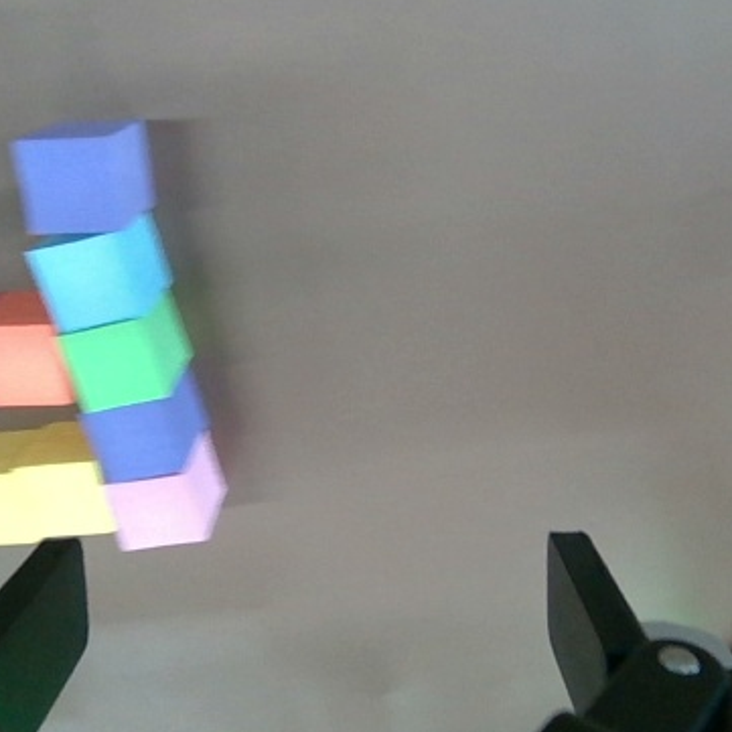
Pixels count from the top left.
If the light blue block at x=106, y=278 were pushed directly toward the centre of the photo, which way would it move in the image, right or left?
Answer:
Right
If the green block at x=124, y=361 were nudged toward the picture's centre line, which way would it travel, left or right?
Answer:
Right
